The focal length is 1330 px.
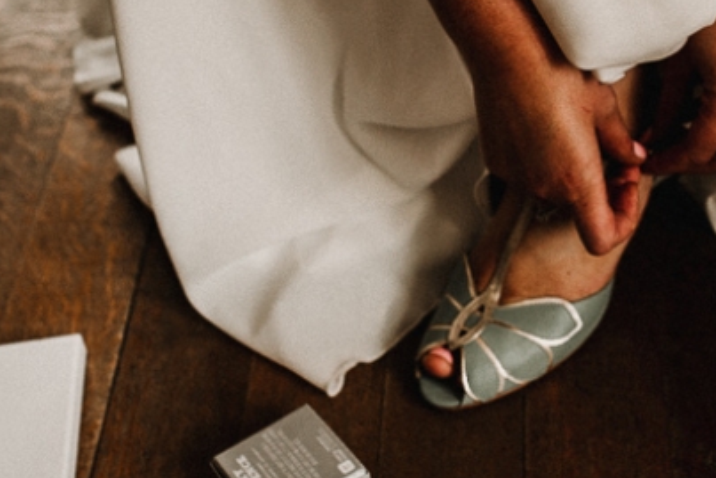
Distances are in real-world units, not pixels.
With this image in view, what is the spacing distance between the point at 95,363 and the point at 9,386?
0.25 ft

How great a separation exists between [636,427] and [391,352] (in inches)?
8.9

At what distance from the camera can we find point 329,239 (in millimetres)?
1210

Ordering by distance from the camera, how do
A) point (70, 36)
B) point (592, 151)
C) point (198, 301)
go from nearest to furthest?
1. point (592, 151)
2. point (198, 301)
3. point (70, 36)

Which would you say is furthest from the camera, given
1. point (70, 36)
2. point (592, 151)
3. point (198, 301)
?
point (70, 36)

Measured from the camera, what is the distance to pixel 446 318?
111 centimetres

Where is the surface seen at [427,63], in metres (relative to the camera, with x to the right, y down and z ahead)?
(0.06, -0.15, 1.15)

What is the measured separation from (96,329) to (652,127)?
0.52m

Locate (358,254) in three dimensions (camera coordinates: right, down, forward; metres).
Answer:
(0.00, 0.01, 1.20)

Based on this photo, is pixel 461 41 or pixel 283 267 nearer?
pixel 461 41

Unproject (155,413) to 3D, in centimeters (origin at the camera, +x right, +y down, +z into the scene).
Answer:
(-16, 14, 114)

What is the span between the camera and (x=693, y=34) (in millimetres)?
943

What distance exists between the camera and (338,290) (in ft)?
3.85

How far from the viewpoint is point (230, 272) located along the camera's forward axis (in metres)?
1.20

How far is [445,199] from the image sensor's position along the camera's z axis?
1.23 metres

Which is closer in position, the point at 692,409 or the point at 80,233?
the point at 692,409

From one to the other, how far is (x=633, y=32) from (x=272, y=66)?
1.20 ft

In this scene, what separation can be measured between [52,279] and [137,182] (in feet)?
0.40

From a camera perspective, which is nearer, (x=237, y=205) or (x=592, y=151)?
(x=592, y=151)

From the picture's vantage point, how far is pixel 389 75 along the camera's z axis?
116 centimetres

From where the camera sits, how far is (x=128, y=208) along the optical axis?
133 cm

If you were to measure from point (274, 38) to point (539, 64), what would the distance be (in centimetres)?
28

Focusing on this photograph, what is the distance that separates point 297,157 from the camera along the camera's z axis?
1199 mm
